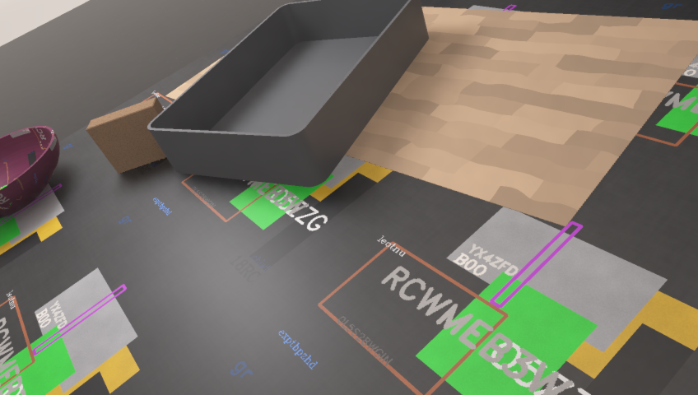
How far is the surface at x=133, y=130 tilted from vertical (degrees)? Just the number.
0
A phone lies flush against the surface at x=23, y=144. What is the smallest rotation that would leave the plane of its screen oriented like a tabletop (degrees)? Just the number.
60
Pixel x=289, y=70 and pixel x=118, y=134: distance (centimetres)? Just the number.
19.9
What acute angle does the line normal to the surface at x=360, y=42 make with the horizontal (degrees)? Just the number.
90
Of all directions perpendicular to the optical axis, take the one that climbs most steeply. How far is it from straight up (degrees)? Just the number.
38
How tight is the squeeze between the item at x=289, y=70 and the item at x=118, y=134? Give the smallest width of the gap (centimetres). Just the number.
1.1
